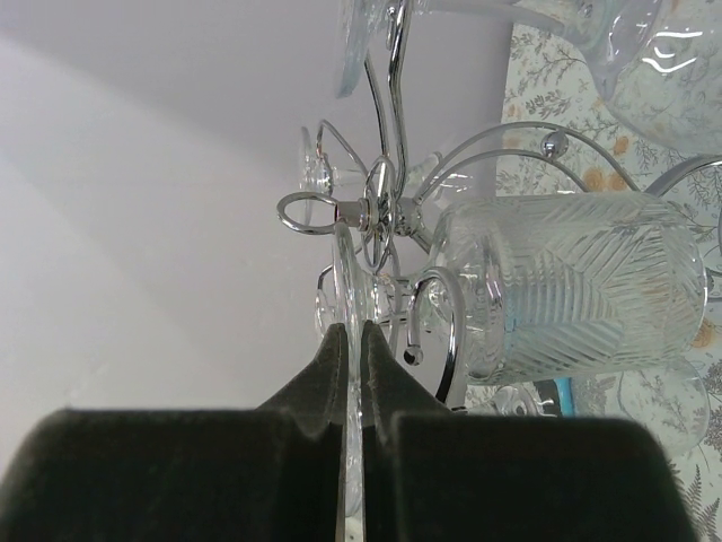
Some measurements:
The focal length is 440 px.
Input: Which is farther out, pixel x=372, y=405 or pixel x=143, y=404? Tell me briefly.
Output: In this photo, of pixel x=372, y=405 and pixel x=143, y=404, the more distant one is pixel x=143, y=404.
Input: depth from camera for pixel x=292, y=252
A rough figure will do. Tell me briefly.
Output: The depth of pixel x=292, y=252 is 76 centimetres.
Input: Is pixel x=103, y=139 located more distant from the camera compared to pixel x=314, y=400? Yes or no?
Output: yes
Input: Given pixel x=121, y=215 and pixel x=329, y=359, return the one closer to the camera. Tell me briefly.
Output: In the comparison between pixel x=121, y=215 and pixel x=329, y=359, the closer to the camera is pixel x=329, y=359.
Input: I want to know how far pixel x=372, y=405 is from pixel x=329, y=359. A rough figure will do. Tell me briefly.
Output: The distance from pixel x=372, y=405 to pixel x=329, y=359 is 3 centimetres.
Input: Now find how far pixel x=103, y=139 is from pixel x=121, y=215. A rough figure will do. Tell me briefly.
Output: Measured point to point, pixel x=121, y=215 and pixel x=103, y=139 are 11 centimetres apart.
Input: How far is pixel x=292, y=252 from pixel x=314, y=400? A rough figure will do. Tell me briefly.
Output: In the real scene, pixel x=292, y=252 and pixel x=314, y=400 are separated by 68 centimetres, point to point.
